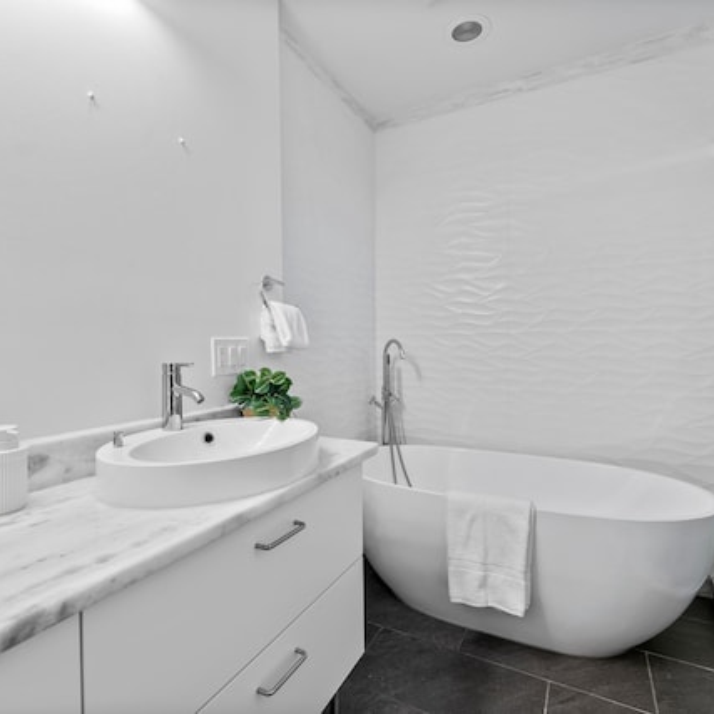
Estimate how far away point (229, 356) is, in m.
1.490
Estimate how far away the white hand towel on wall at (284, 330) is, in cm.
161.3
